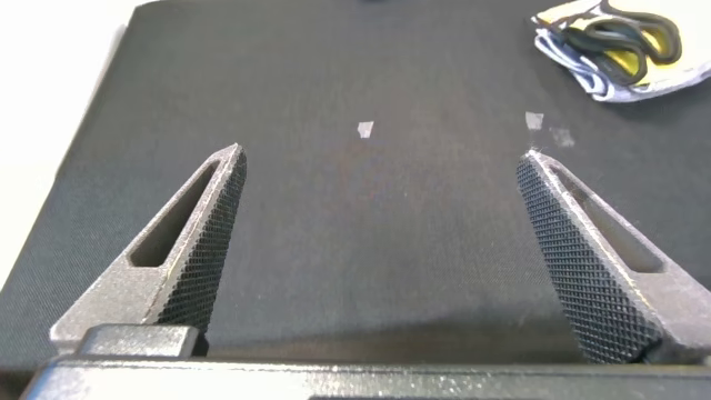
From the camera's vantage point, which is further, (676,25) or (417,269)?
(676,25)

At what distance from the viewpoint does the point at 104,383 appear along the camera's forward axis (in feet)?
0.16

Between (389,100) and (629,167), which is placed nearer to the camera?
(629,167)

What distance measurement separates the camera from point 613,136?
42.2 cm

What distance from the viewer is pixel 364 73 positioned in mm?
520

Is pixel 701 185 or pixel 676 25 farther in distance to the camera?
pixel 676 25

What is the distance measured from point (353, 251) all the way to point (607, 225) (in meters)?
0.27

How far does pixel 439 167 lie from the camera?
40.6cm

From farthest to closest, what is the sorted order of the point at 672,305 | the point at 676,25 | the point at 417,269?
1. the point at 676,25
2. the point at 417,269
3. the point at 672,305

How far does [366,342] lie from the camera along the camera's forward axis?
0.969 feet

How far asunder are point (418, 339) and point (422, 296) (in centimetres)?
3.8

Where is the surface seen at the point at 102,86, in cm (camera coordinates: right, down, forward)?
(-36.9, -16.8, 53.3)

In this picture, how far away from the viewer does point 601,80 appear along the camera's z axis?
44.4 cm

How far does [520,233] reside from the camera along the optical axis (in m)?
0.35

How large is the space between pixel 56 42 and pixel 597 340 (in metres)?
0.64

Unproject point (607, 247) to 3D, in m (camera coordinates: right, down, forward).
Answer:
(0.062, 0.012, 0.085)

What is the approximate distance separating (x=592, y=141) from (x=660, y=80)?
0.331ft

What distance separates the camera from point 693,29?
1.407ft

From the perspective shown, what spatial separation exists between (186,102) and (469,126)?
15.05 inches

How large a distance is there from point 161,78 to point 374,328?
0.48 m

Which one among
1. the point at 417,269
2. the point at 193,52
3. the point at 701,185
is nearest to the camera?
the point at 417,269

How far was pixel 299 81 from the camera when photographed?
0.52 metres

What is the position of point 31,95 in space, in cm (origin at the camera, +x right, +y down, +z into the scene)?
(-37.5, -12.2, 42.1)
